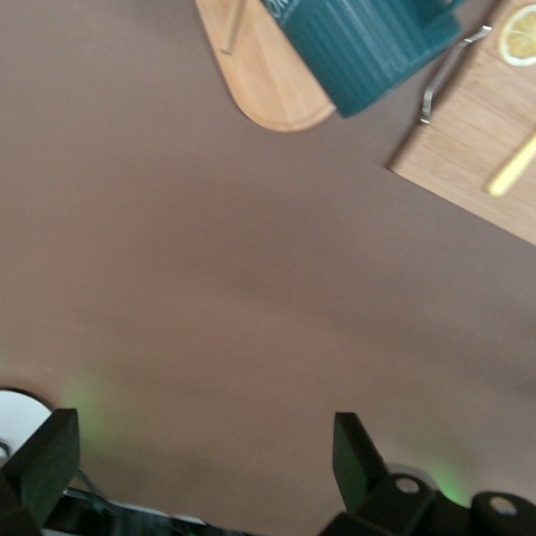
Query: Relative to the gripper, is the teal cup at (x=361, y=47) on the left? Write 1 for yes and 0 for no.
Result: 0
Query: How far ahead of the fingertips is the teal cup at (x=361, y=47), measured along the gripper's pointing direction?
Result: The teal cup at (x=361, y=47): 3.1 inches.
